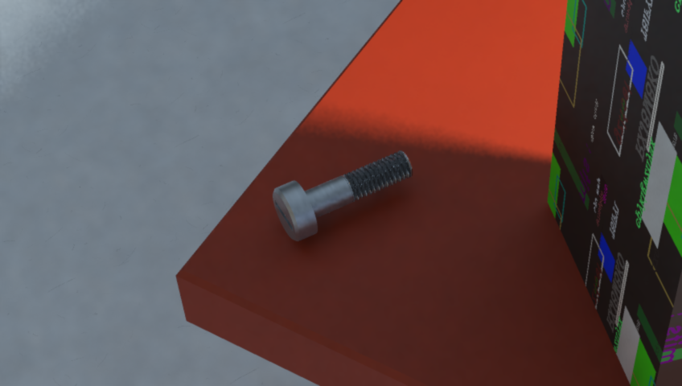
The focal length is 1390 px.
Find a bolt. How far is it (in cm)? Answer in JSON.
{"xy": [335, 194], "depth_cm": 45.6}
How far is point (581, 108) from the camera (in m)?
0.406
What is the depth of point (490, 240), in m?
0.457
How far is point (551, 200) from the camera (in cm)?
46.0
